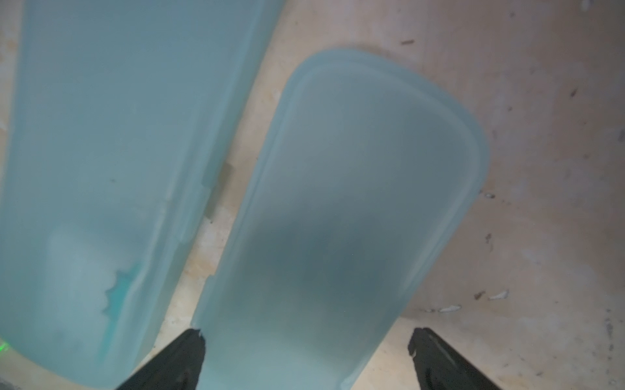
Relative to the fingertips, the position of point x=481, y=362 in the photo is lower.
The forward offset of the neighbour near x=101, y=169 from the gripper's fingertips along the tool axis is 2.9 centimeters.
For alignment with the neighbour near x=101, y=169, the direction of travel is left.
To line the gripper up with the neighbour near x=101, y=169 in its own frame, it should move 9.2 centimeters to the left and 5.8 centimeters up.
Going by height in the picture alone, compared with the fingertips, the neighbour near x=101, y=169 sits higher.
